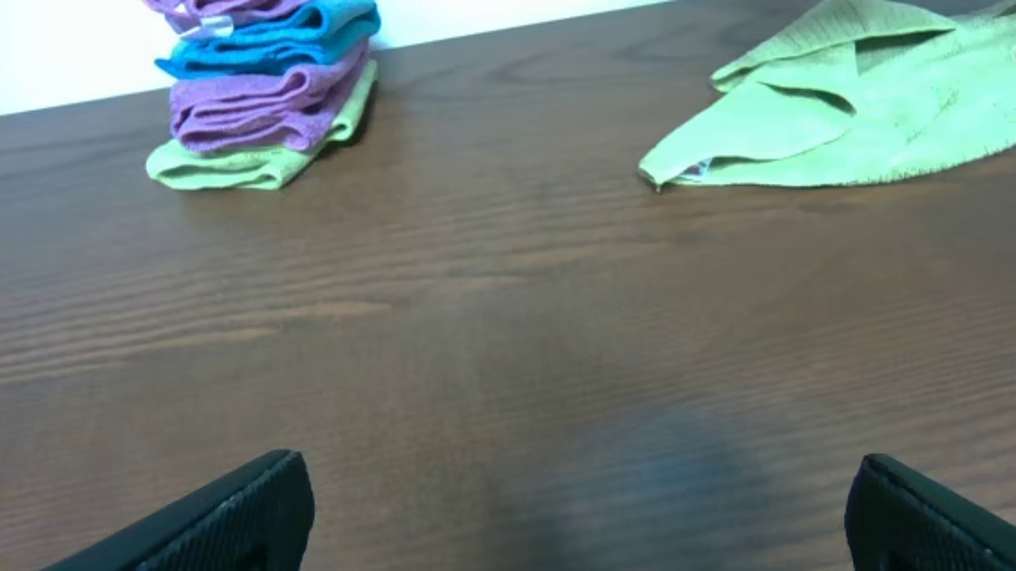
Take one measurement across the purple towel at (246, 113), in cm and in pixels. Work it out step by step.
Physical size: about 12.2 cm
Opposite edges: (172, 130), (350, 91)
Size in the image = sqrt((350 - 172)^2 + (130 - 91)^2) = 182 px
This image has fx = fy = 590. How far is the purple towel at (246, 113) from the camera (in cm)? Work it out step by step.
Distance from the camera = focal length * physical size / size in the image = 590 * 12.2 / 182 = 39.5 cm
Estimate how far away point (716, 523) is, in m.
0.223
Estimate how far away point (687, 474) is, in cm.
23.8
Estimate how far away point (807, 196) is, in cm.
35.8
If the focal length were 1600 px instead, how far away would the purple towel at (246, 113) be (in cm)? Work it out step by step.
Distance from the camera = focal length * physical size / size in the image = 1600 * 12.2 / 182 = 107.3 cm
